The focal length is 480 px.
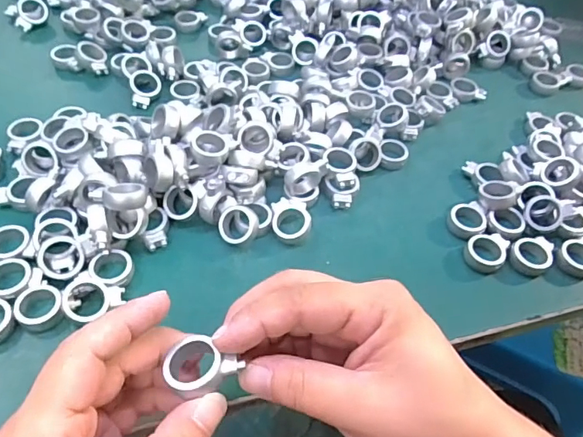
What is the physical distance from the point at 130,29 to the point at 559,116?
39.1cm

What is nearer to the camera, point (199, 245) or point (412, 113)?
point (199, 245)

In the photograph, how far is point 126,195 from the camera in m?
0.293

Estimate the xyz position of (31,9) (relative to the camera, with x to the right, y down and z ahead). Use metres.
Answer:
(-0.250, -0.201, 0.462)

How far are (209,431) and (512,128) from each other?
14.08 inches

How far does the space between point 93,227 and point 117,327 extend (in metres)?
0.121

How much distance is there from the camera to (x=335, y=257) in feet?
1.061

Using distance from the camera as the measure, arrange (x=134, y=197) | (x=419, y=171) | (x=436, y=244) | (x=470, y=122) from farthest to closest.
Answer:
1. (x=470, y=122)
2. (x=419, y=171)
3. (x=436, y=244)
4. (x=134, y=197)

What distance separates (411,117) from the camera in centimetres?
40.6

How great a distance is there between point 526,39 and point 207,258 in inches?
14.84

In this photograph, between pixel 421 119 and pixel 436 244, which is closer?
pixel 436 244

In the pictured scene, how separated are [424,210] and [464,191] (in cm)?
3.8

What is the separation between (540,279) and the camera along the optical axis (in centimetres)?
32.5

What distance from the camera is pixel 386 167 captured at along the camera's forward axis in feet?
1.227

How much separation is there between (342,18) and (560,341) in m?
0.445

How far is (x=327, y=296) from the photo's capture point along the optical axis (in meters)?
0.196

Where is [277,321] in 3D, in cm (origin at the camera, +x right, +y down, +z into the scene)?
(-0.5, 4.2, 19.5)

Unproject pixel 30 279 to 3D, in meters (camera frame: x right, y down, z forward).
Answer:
(-0.155, 0.037, 0.286)

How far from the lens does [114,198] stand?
292 millimetres

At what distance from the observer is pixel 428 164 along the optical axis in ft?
1.259

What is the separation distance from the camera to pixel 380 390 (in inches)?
7.27

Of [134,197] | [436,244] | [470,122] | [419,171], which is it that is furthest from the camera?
[470,122]

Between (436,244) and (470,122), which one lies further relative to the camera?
(470,122)
